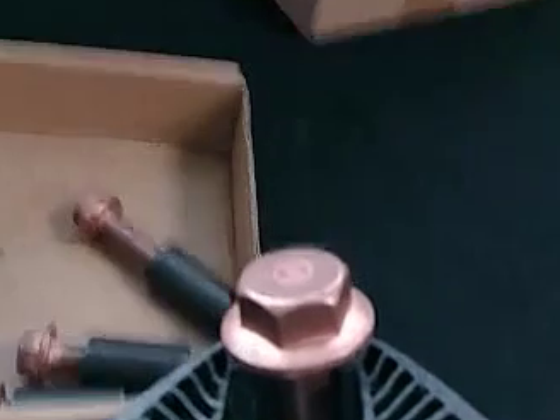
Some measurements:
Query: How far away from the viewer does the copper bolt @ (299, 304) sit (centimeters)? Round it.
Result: 11 cm
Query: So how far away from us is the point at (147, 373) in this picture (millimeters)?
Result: 285 mm
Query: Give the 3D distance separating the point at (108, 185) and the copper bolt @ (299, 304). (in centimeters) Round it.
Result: 26 cm
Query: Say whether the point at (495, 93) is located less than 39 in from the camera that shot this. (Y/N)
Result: Y
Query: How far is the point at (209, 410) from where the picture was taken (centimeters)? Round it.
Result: 11 cm
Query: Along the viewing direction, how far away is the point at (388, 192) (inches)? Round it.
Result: 15 in
